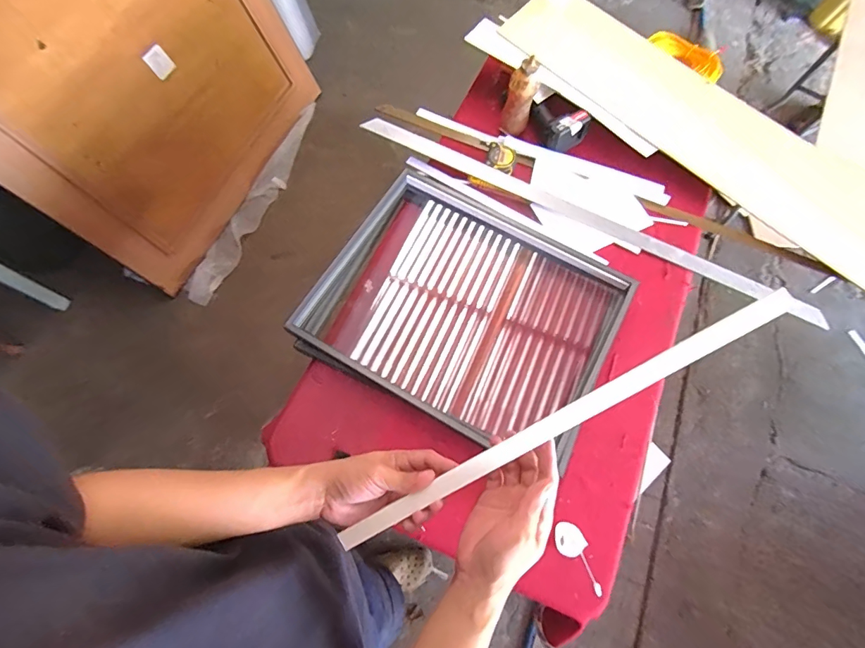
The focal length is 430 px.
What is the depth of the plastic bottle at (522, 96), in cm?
91.0
